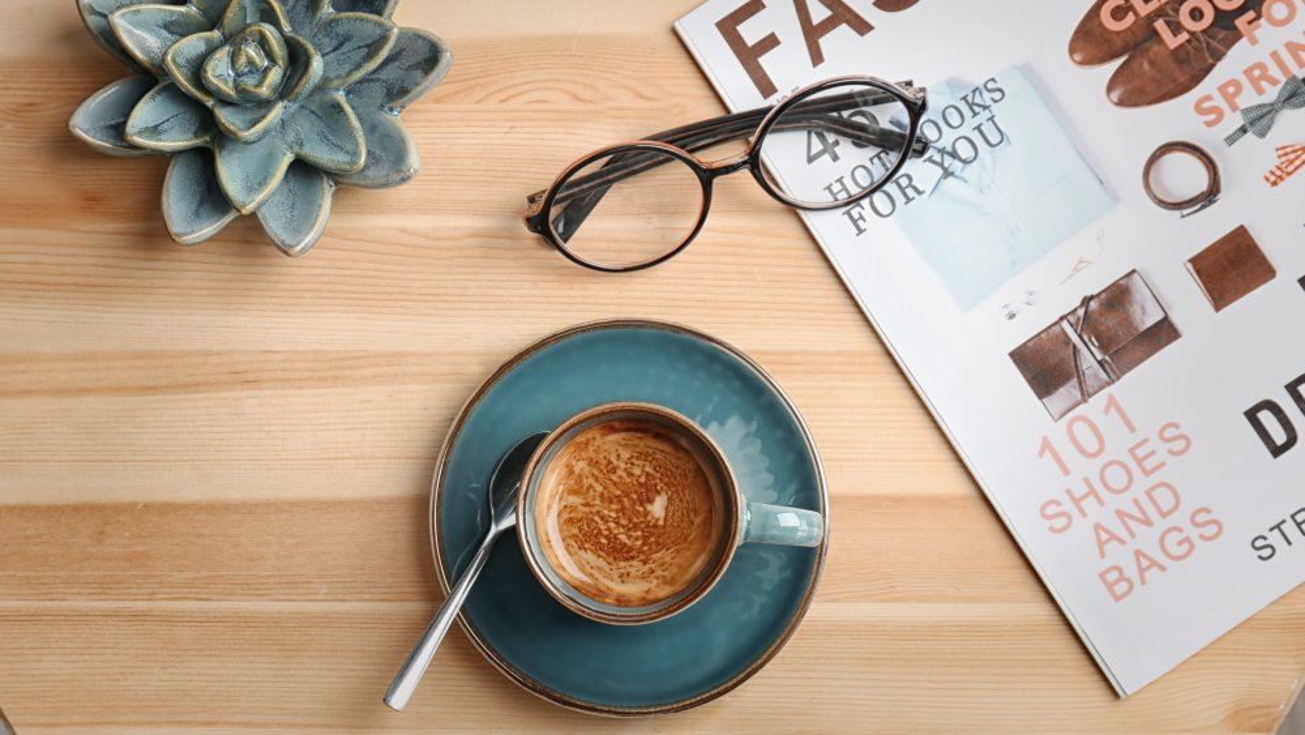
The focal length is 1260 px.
1. Do you know how wide the coffee cup at [640, 515] is?
[A] 71 mm
[B] 101 mm
[C] 35 mm
[D] 50 mm
A
2. The teal saucer at [681, 637] — how wide is it in reality?
[A] 132 mm
[B] 626 mm
[C] 288 mm
A
3. How far is the coffee cup at [640, 515] from where the picture was taken?
[A] 158 mm
[B] 654 mm
[C] 254 mm
[D] 408 mm
D
4. Estimate the camera's range to the metal spoon at [463, 586].
[A] 700 mm
[B] 408 mm
[C] 238 mm
[D] 139 mm
B
